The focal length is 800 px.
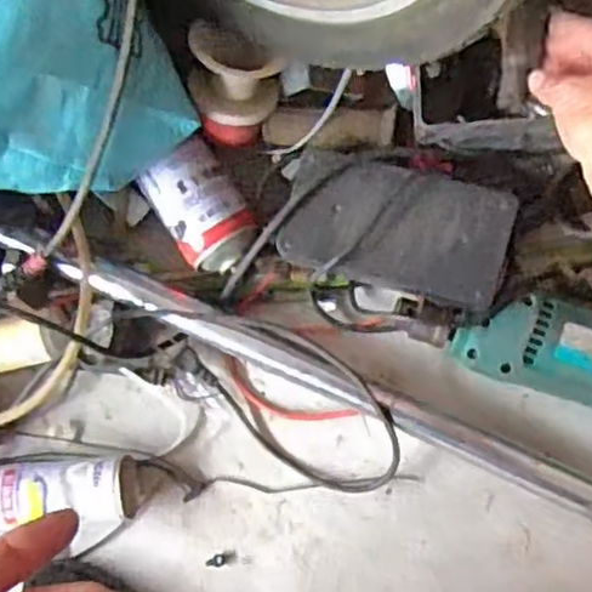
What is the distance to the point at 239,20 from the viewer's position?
1.910ft

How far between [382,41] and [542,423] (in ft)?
1.040

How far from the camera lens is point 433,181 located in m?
0.587

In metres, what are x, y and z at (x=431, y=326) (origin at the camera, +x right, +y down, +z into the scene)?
(0.102, 0.023, 0.609)

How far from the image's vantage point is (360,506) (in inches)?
25.57

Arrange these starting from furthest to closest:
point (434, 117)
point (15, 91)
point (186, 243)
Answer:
point (186, 243), point (434, 117), point (15, 91)

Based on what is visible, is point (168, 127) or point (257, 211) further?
point (257, 211)

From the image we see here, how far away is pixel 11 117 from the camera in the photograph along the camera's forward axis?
50.8cm

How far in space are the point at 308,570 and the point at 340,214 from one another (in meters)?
0.290

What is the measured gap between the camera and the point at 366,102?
636mm

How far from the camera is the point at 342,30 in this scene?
20.66 inches

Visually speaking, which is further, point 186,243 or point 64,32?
point 186,243

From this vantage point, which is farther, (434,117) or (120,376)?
(120,376)

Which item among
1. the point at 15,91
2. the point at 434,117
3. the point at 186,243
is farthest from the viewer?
the point at 186,243

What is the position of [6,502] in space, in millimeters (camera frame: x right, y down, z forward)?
(-229, 164, 619)

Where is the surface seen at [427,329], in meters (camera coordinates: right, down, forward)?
(0.099, 0.025, 0.609)

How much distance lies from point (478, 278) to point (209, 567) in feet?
1.034

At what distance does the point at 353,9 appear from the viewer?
20.07 inches

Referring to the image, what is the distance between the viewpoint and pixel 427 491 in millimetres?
642

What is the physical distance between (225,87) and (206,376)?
0.231 metres

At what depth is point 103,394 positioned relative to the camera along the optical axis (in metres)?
0.668

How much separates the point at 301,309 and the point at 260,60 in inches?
7.99

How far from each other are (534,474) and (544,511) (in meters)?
0.042
